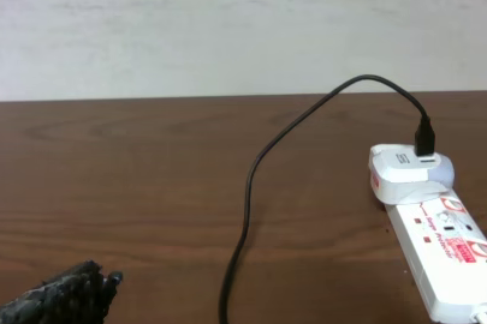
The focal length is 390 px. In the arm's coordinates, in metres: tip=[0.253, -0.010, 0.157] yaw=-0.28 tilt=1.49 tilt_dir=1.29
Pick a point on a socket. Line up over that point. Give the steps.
Socket: at (445, 253)
Where the gripper would land: below the image
Error right in the image ~ 0.113 m
Error up in the image ~ 0.155 m
Image right, in the arm's axes = (cos(yaw), sin(yaw)) = (cos(-0.28), sin(-0.28)) = (0.961, -0.276)
Image up, in the arm's axes = (-sin(yaw), cos(yaw)) = (0.276, 0.961)
Move = error right * image right + error up * image up = 0.113 * (0.961, -0.276) + 0.155 * (0.276, 0.961) = (0.151, 0.118) m
New position = tip + move = (0.253, -0.010) + (0.151, 0.118) = (0.404, 0.108) m
Length of the move = sqrt(0.151**2 + 0.118**2) = 0.192 m
Already lined up (within 0.02 m)? 0.192 >= 0.02, so no
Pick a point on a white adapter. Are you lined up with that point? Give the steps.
White adapter: at (410, 171)
Where the gripper would land: below the image
Error right in the image ~ 0.100 m
Error up in the image ~ 0.223 m
Image right, in the arm's axes = (cos(yaw), sin(yaw)) = (cos(-0.28), sin(-0.28)) = (0.961, -0.276)
Image up, in the arm's axes = (-sin(yaw), cos(yaw)) = (0.276, 0.961)
Move = error right * image right + error up * image up = 0.100 * (0.961, -0.276) + 0.223 * (0.276, 0.961) = (0.158, 0.187) m
New position = tip + move = (0.253, -0.010) + (0.158, 0.187) = (0.411, 0.177) m
Length of the move = sqrt(0.158**2 + 0.187**2) = 0.245 m
Lined up (within 0.02 m)? 0.245 >= 0.02, so no
